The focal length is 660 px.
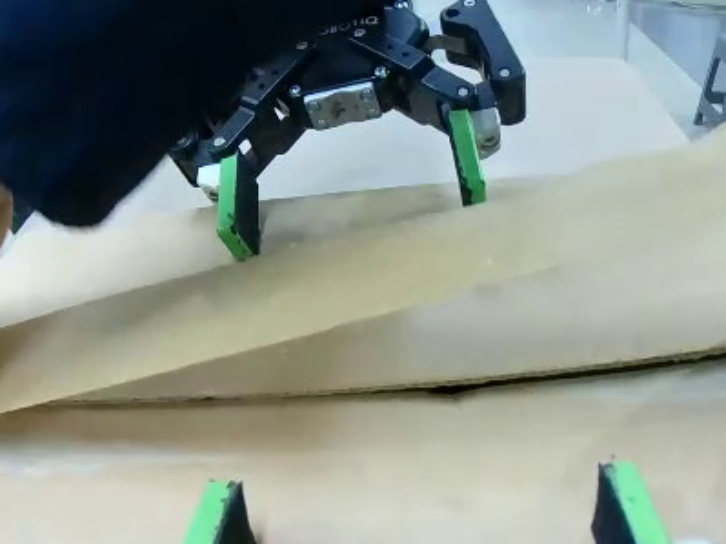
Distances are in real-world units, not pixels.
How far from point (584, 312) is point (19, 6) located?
0.641 feet

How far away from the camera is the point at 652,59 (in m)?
2.953

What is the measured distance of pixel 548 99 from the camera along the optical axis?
0.610 meters

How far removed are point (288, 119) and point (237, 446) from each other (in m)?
0.153

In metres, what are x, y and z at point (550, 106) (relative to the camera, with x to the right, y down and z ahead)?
(0.176, -0.158, 0.594)

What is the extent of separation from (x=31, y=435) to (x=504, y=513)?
0.157 m

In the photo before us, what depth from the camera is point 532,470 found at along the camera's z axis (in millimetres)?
149

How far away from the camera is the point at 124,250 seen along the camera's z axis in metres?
0.294

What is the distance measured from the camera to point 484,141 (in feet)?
0.859

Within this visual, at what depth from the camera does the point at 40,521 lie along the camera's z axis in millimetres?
171

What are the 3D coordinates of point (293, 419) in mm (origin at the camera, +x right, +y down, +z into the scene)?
(-21, 44, 194)

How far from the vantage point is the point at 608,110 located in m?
0.578

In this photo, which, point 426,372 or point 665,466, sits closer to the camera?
point 665,466

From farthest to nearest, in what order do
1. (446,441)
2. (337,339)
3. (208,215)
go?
(208,215)
(337,339)
(446,441)

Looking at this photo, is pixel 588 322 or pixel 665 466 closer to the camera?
pixel 665 466

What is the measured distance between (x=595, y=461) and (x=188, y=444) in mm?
118

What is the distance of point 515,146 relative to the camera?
531mm

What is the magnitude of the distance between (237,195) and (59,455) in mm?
120

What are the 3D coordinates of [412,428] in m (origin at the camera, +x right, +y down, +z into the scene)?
(0.014, 0.045, 0.185)

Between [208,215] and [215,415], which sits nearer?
[215,415]

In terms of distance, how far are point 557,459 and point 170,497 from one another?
0.107 metres

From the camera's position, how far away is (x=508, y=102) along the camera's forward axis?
0.841 feet

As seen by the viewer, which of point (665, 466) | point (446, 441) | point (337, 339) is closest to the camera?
point (665, 466)
